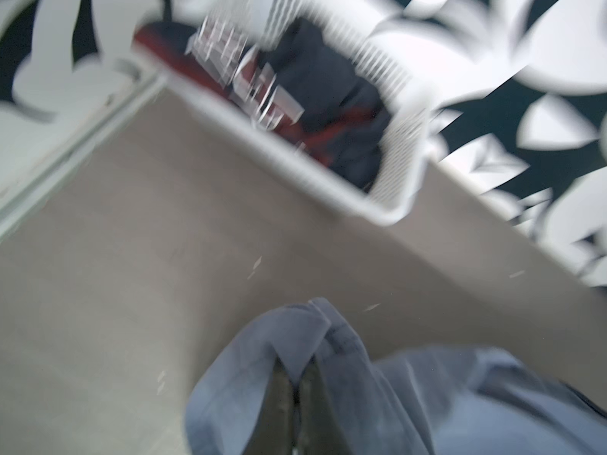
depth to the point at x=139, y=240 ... 0.30 meters
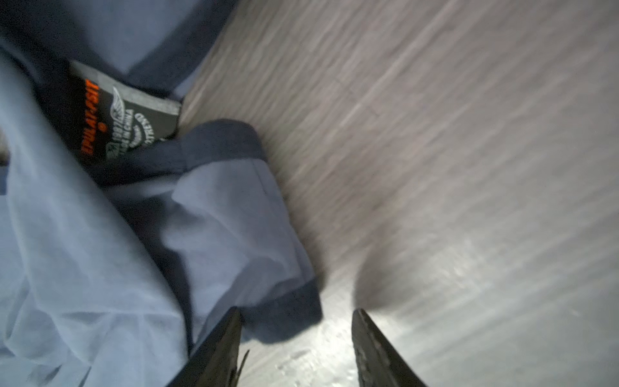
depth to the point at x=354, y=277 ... 0.10 meters
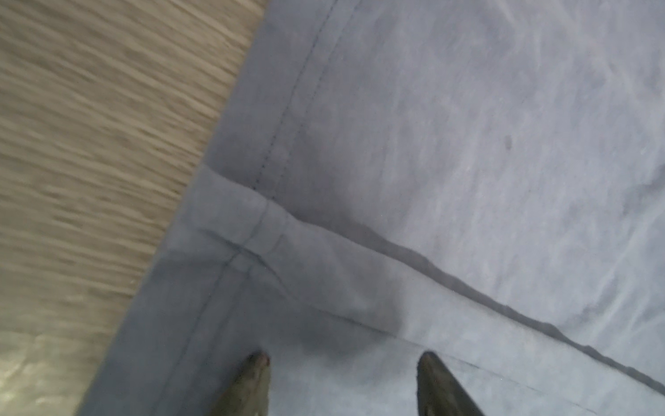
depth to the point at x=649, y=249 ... 0.19 meters
